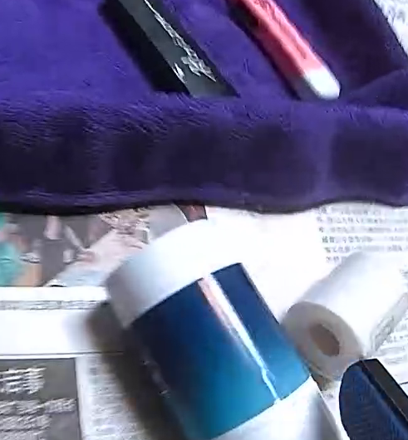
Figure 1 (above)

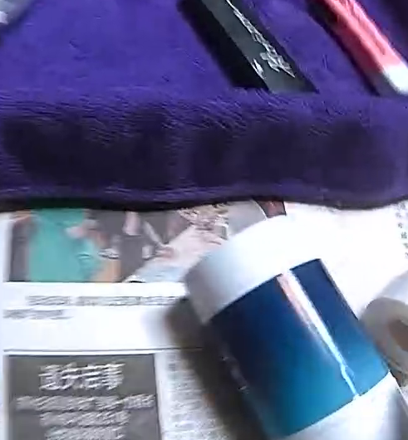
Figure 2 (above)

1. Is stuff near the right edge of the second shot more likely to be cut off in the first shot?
no
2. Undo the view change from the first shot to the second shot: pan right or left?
right
